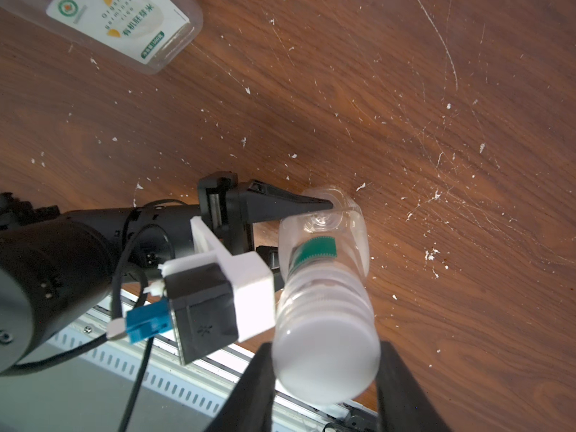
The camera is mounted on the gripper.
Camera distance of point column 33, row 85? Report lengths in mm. 293 mm
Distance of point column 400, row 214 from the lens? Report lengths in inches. 10.9 in
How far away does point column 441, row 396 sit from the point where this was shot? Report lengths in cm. 32.4 cm
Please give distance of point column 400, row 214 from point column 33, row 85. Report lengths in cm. 42.4 cm
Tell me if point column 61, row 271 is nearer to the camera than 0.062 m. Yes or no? no
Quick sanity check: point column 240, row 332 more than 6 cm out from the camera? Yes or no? yes
